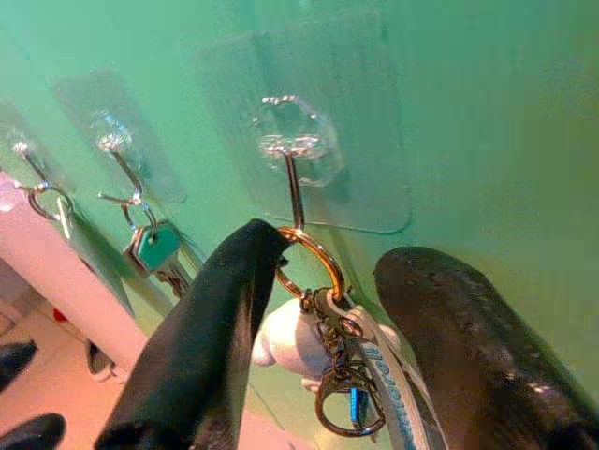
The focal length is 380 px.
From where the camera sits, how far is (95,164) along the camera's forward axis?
178mm

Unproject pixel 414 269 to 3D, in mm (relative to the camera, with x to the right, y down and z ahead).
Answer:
(27, 12, 87)

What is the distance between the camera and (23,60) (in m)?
0.152

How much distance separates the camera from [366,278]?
0.120 meters

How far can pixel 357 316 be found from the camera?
11.6 cm

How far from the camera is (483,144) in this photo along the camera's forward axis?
7.2 centimetres

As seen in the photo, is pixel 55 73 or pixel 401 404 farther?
pixel 55 73

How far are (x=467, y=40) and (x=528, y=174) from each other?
0.092ft

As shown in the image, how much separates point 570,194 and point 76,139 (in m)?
0.187

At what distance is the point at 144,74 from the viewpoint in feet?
0.379

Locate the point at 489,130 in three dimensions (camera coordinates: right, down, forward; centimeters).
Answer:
(3.6, -1.6, 7.0)

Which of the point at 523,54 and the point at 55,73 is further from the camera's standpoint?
the point at 55,73

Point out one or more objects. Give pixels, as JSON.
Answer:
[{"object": "key ring", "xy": [323, 262]}]

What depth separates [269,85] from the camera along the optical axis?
0.302 feet

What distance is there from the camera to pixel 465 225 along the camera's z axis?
0.086 meters

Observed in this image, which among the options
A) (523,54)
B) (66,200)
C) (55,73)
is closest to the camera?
(523,54)

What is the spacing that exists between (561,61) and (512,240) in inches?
1.50

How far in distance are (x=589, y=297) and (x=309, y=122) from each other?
0.074 meters
